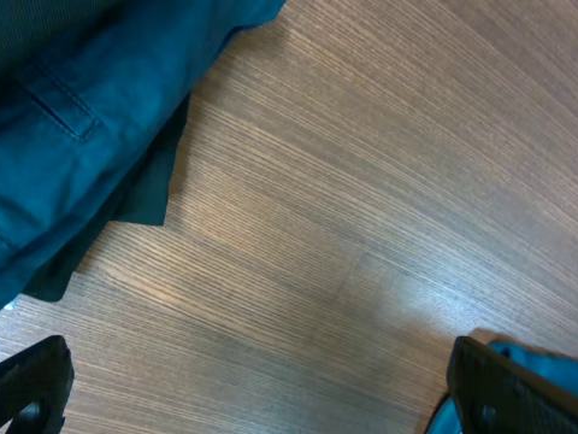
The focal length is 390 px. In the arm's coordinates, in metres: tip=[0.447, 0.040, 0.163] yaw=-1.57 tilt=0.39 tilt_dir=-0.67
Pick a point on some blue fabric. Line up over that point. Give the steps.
Blue fabric: pixel (25, 172)
Going straight down, the gripper lands at: (196, 229)
Gap right in the image ≈ -0.078 m
Gap up in the image ≈ 0.040 m
Image right, in the arm's axes = (cos(yaw), sin(yaw)) = (cos(-1.57), sin(-1.57)) = (0.001, -1.000)
Image up, in the arm's axes = (-sin(yaw), cos(yaw)) = (1.000, 0.001)
Move = gap right × image right + gap up × image up = -0.078 × (0.001, -1.000) + 0.040 × (1.000, 0.001) = (0.040, 0.078) m
Goal = tip + move = (0.447, 0.040) + (0.040, 0.078) = (0.487, 0.118) m
Length of the move = √(0.040² + 0.078²) = 0.088 m
Already lined up (within 0.02 m)? 0.088 ≥ 0.02, so no
